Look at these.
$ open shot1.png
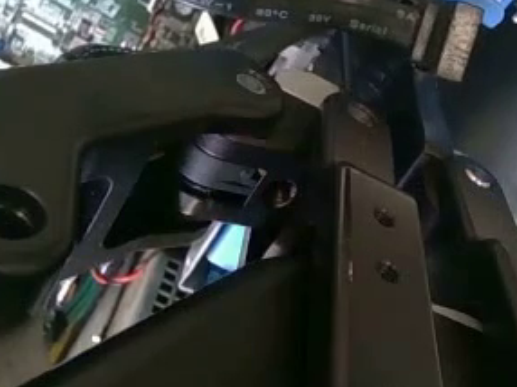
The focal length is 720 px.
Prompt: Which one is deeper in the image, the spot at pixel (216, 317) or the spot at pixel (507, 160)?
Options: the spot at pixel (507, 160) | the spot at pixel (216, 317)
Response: the spot at pixel (507, 160)

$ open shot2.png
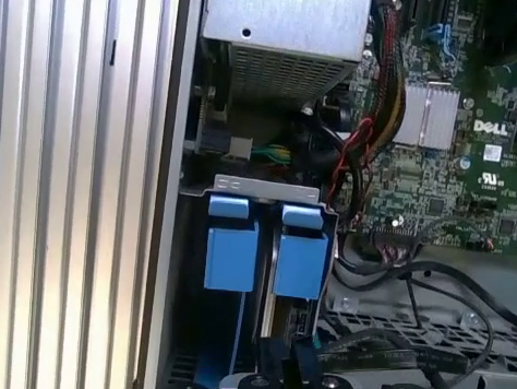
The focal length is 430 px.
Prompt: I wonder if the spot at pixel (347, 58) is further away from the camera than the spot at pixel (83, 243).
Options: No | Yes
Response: No

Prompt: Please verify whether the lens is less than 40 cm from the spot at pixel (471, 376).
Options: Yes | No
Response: Yes

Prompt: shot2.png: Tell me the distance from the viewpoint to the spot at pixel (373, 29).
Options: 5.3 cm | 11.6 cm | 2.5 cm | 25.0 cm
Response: 25.0 cm

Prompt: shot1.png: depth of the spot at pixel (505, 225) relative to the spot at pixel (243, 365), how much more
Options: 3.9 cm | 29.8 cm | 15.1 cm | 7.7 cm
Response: 3.9 cm

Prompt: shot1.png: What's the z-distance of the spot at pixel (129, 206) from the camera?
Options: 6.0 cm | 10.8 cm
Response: 10.8 cm

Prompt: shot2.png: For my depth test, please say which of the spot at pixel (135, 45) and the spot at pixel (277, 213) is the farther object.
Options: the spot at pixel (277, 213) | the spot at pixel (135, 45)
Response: the spot at pixel (135, 45)

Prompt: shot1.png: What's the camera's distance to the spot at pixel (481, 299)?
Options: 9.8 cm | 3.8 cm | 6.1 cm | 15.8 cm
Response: 9.8 cm

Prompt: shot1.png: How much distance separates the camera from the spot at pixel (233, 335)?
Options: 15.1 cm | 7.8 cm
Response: 7.8 cm

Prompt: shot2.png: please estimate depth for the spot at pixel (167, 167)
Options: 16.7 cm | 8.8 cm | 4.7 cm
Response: 16.7 cm

